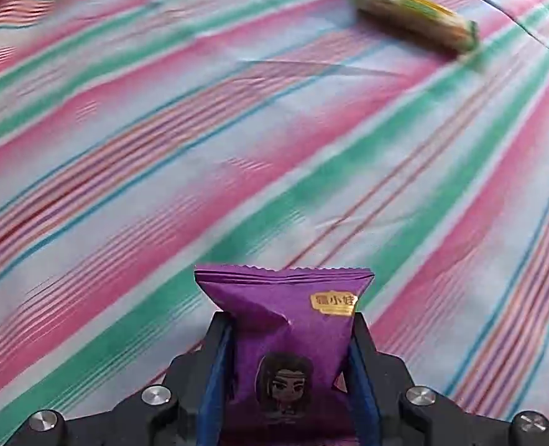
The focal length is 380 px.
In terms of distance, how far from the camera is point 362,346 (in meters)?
0.095

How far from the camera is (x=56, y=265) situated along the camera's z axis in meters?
0.130

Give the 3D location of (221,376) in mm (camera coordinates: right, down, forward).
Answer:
(-13, 38, 89)

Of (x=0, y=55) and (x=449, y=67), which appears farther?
(x=449, y=67)

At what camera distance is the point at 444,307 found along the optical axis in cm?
14.0

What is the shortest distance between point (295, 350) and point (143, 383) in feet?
0.188

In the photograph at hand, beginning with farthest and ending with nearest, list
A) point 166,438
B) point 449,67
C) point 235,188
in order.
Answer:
point 449,67 > point 235,188 > point 166,438

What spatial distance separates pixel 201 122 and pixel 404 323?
0.417 ft

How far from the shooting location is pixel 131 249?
139 millimetres

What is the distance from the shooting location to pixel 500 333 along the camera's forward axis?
13.5 centimetres

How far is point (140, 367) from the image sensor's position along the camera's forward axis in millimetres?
116

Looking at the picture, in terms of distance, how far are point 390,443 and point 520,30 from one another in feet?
1.360

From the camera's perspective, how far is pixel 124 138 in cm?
16.6

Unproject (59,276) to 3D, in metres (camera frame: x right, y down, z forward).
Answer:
(-0.082, 0.020, 0.128)

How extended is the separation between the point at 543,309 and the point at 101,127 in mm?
227

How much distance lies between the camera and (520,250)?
0.519ft

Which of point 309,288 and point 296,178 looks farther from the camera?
point 296,178

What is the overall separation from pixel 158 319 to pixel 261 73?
0.142 metres

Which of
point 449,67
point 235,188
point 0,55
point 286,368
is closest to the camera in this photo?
point 286,368

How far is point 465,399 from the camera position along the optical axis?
0.120 m

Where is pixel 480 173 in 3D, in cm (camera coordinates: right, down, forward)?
(11.0, -2.7, 18.2)

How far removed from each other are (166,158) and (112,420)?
12.0 centimetres

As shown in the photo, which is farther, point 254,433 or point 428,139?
point 428,139
